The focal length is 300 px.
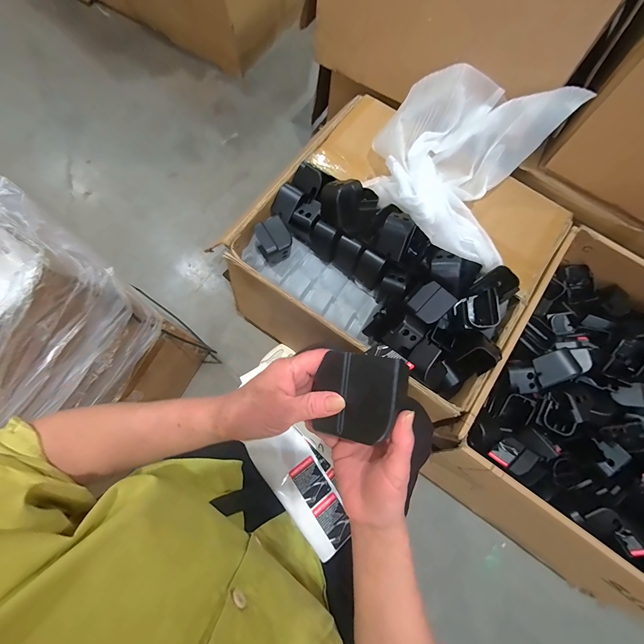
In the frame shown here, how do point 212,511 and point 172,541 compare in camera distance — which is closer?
point 172,541

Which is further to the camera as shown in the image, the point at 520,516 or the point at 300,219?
the point at 520,516

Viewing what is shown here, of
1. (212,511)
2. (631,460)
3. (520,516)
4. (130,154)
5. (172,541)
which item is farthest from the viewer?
(130,154)

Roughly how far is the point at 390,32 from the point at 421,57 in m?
0.089

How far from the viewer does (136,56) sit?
1270 millimetres

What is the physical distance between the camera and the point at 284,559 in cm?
33.1

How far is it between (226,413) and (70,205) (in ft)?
3.593

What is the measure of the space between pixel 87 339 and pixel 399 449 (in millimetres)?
424

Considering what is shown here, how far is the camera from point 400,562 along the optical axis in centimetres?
25.4

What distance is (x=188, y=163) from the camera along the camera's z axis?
107.5 centimetres

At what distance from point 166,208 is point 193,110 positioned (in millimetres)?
392

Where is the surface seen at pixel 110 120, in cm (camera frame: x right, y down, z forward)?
(-84.2, -80.2, 120.7)

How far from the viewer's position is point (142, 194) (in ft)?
3.435

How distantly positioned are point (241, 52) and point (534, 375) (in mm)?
1370

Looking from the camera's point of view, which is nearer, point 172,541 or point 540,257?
point 172,541

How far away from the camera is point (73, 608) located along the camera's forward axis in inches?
6.39

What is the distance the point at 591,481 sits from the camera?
0.627m

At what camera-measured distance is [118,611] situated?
0.567 feet

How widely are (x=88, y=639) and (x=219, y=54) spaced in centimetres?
161.2

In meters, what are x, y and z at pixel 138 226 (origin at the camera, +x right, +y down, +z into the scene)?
(-0.599, -0.313, 0.992)

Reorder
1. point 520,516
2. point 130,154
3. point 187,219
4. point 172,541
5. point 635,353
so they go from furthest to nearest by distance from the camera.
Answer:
point 130,154 → point 187,219 → point 520,516 → point 635,353 → point 172,541

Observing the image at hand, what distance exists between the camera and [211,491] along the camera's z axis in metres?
0.358

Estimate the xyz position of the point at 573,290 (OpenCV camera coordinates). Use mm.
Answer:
(641, -79, 772)
